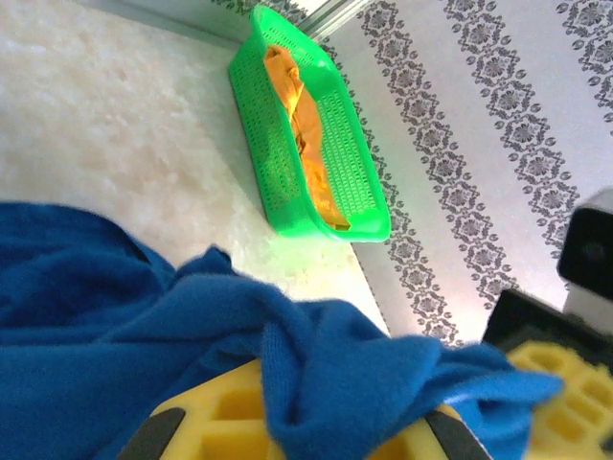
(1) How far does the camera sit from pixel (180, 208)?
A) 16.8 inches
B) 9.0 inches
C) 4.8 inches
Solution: A)
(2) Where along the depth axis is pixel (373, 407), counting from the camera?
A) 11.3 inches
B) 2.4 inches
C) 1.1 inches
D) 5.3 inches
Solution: B)
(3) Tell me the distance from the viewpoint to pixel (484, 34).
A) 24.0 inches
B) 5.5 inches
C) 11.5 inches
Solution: A)
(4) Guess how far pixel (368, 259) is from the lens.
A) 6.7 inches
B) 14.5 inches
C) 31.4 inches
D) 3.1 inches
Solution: C)
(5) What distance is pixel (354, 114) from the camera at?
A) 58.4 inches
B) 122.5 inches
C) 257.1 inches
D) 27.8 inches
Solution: D)
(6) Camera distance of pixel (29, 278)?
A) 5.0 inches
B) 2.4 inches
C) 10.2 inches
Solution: C)
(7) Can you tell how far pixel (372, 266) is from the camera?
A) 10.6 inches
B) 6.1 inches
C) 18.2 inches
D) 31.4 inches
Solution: D)
